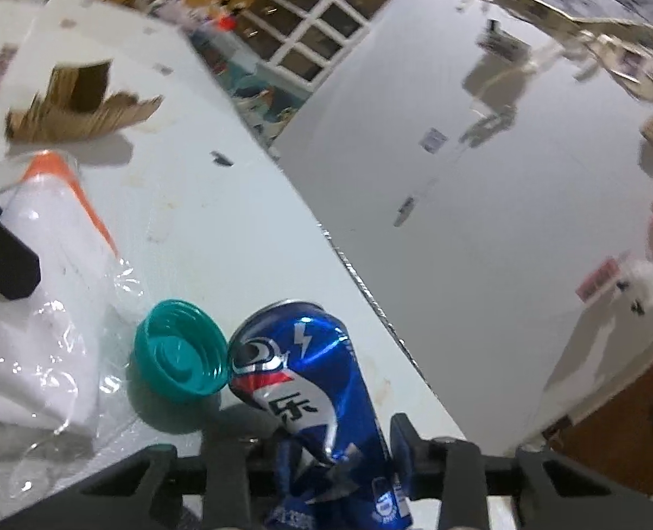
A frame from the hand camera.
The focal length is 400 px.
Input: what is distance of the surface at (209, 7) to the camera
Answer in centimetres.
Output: 119.7cm
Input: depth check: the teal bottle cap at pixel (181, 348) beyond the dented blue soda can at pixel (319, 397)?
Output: yes
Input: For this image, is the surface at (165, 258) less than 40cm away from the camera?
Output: yes
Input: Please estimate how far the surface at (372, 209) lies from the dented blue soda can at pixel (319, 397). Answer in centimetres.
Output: 93.9cm
